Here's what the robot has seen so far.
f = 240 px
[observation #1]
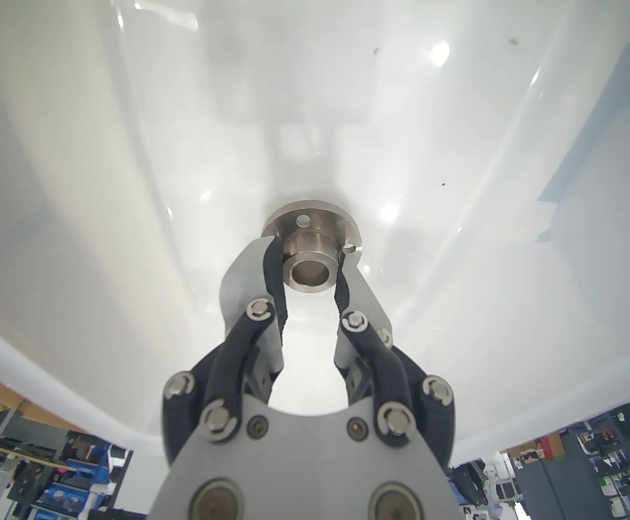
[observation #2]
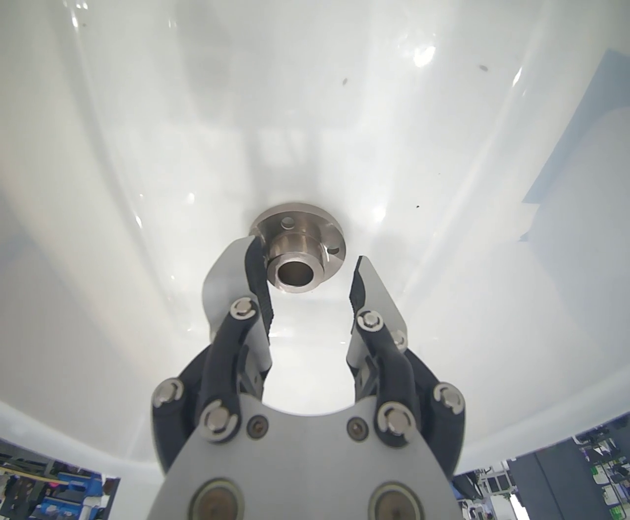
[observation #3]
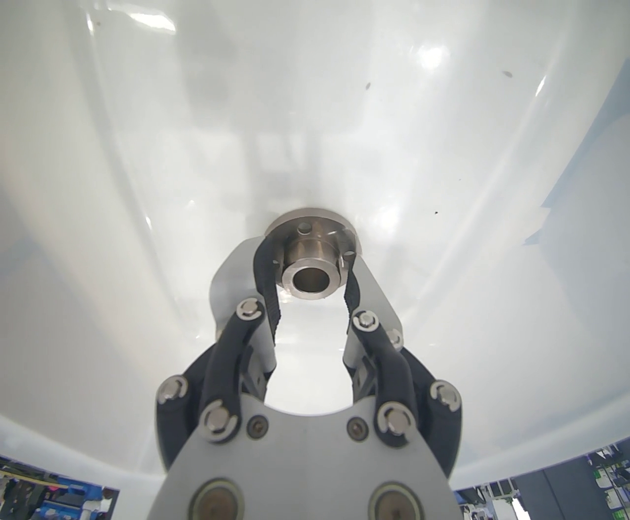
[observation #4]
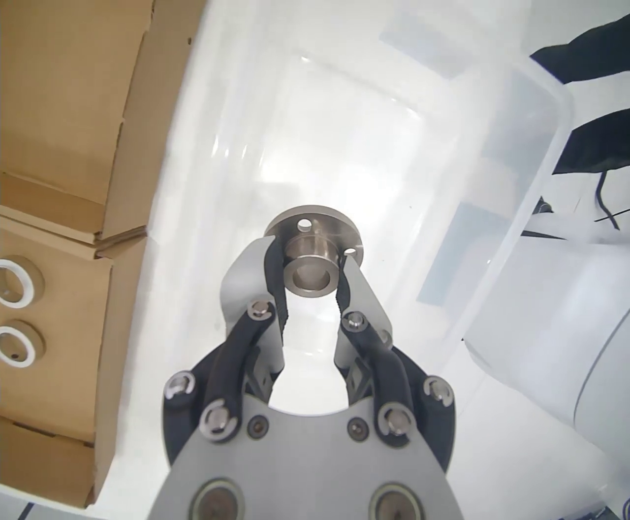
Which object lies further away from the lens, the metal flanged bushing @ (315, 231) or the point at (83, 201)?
the point at (83, 201)
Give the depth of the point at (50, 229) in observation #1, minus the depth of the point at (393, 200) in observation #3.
0.021 m
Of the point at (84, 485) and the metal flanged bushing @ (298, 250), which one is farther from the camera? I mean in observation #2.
the point at (84, 485)
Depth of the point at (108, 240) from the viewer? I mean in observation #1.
0.155 m
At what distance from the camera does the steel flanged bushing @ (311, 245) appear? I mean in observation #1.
0.127 m
